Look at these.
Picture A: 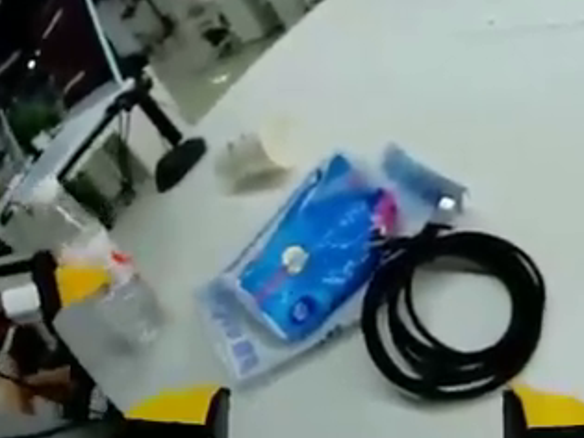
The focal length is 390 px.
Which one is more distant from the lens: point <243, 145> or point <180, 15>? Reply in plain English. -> Probably point <180, 15>.
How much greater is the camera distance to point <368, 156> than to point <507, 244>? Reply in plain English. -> Estimated 158 mm.
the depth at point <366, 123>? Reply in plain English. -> Approximately 414 mm.
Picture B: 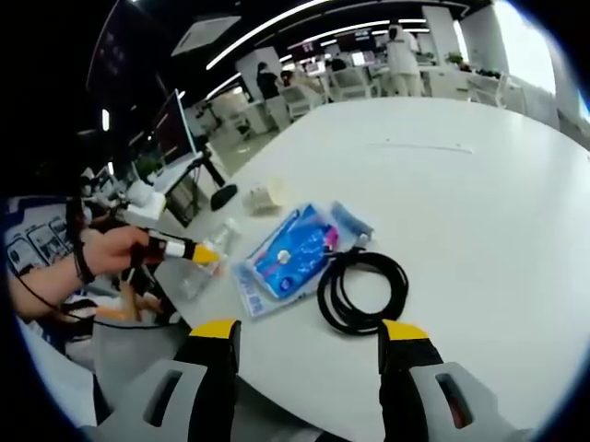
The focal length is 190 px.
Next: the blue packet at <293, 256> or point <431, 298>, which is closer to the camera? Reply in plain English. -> The nearer one is point <431, 298>.
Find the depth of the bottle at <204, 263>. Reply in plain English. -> 309 mm.
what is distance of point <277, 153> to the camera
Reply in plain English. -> The depth is 646 mm.
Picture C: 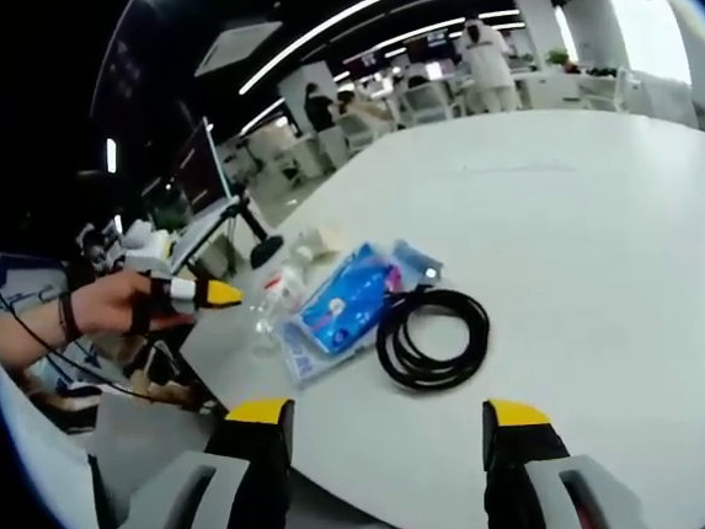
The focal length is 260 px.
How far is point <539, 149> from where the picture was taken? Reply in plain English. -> 436 mm or so.
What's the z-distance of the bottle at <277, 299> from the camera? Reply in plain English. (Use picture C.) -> 363 mm, roughly.
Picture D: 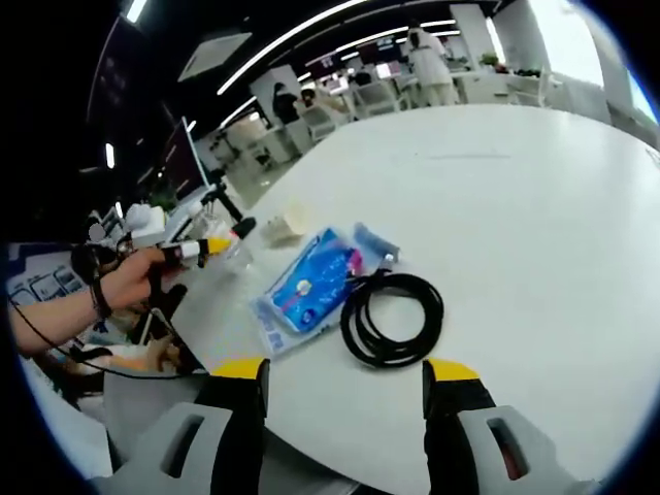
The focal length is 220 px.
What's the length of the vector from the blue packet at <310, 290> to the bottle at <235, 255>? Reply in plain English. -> Approximately 198 mm.
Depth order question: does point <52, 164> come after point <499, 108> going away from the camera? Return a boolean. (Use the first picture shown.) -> True
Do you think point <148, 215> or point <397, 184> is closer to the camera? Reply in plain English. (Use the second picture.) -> Looks like point <148, 215>.
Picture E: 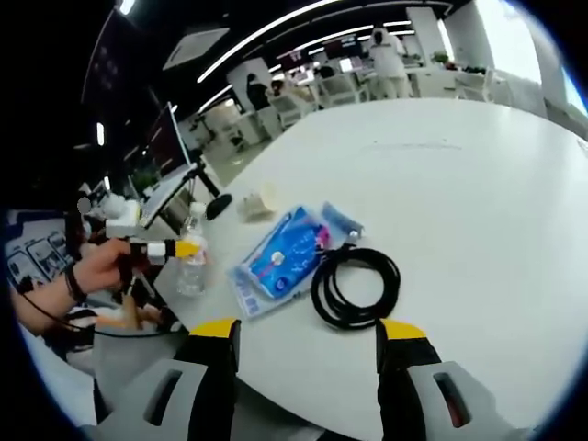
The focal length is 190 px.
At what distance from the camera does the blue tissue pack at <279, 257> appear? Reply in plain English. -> It's about 288 mm away.
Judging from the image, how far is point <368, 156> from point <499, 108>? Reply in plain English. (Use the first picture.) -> Roughly 136 mm.
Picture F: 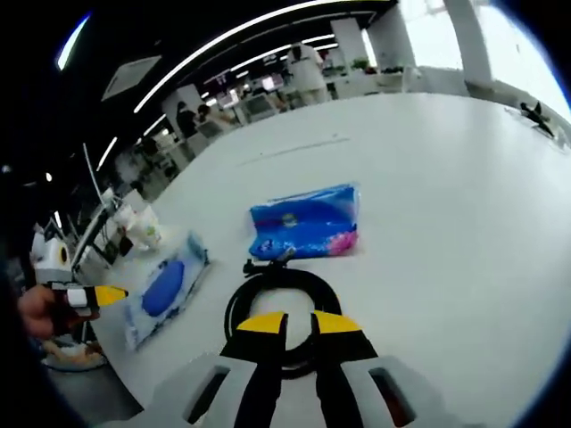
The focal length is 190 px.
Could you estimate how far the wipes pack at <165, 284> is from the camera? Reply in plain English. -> About 223 mm from the camera.
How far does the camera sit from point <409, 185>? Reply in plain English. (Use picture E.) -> Approximately 318 mm.
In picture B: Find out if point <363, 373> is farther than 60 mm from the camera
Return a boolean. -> True
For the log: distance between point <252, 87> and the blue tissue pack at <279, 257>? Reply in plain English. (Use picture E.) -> Just about 3616 mm.
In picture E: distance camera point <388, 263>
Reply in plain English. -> Close to 223 mm.
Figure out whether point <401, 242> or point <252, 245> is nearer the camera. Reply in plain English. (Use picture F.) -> I'd say point <401, 242>.
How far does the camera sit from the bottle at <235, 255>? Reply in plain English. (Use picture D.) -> Roughly 383 mm.
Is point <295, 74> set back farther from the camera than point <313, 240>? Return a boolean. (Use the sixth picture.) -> True
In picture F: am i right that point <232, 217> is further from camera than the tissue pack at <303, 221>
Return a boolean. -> True
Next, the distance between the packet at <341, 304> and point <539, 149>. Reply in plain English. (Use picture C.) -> 548 mm
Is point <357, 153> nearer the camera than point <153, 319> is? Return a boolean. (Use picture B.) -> True
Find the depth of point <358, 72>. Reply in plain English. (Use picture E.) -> Approximately 2322 mm.
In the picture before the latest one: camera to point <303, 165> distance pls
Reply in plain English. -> Approximately 532 mm.
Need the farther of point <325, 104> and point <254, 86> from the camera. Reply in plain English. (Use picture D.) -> Point <254, 86> is further away.
